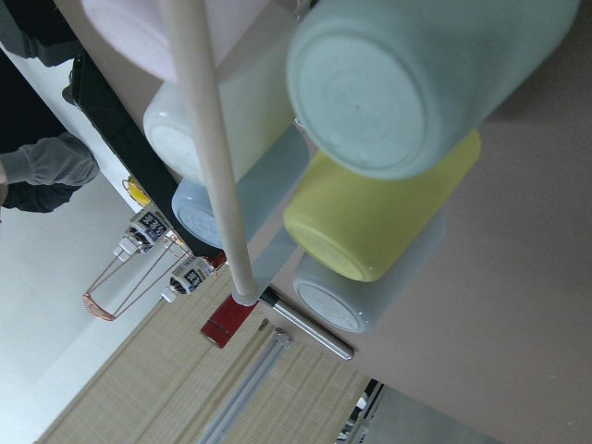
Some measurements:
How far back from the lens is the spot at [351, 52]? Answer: 11.8 centimeters
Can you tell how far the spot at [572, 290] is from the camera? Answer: 35.8 centimeters
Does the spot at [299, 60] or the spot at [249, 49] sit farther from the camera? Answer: the spot at [249, 49]
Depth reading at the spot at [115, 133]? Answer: 62.1 centimeters
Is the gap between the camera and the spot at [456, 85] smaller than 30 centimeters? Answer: yep
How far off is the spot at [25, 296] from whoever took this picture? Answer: 231.2 centimeters
